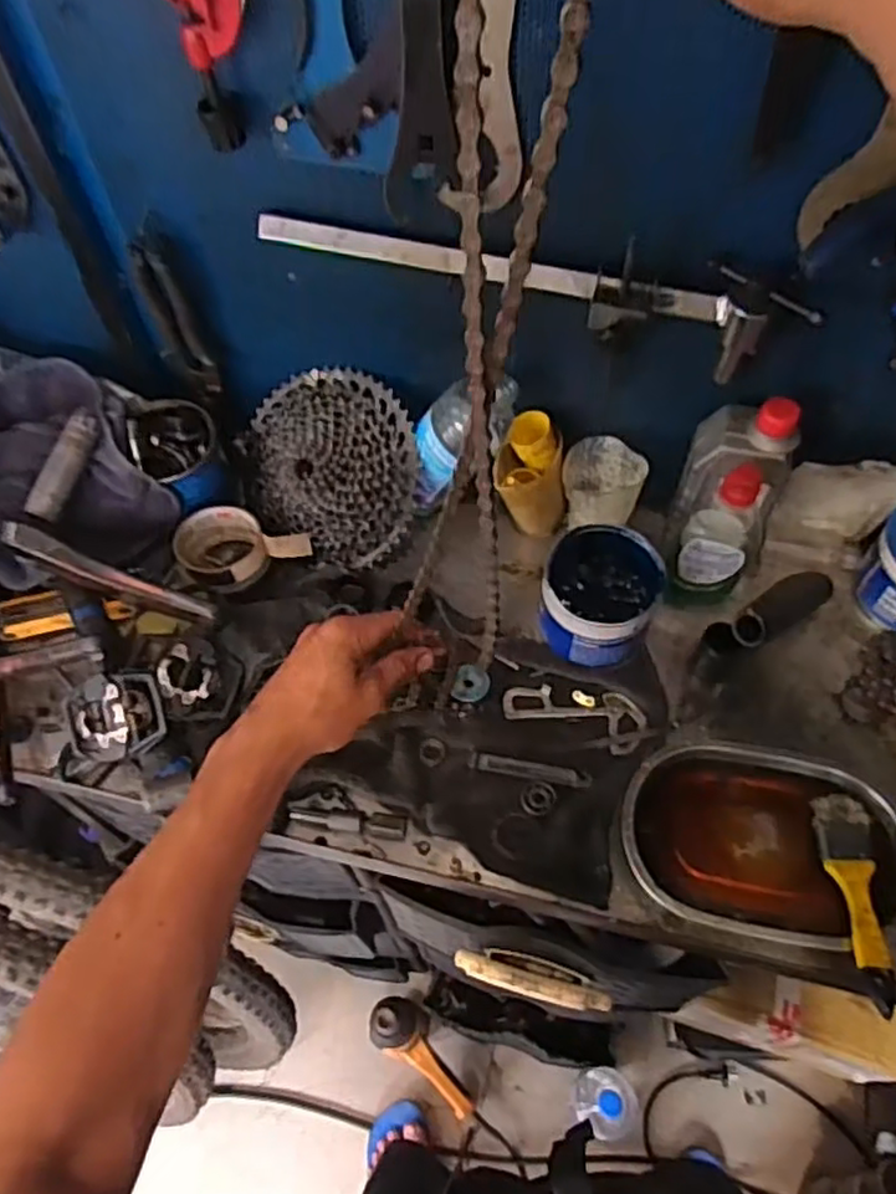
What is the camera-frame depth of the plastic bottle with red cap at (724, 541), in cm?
71.0
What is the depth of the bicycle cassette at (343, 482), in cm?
76.2
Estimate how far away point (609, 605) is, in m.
0.67
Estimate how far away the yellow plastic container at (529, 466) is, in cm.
76.8
